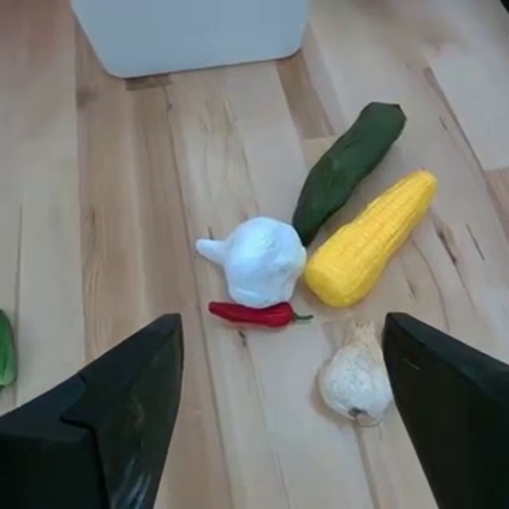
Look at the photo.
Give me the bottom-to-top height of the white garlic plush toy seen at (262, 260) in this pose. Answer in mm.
52 mm
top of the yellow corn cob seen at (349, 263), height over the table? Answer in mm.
34 mm
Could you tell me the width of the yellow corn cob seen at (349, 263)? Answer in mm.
32 mm
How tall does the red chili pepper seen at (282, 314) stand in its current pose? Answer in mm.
15 mm
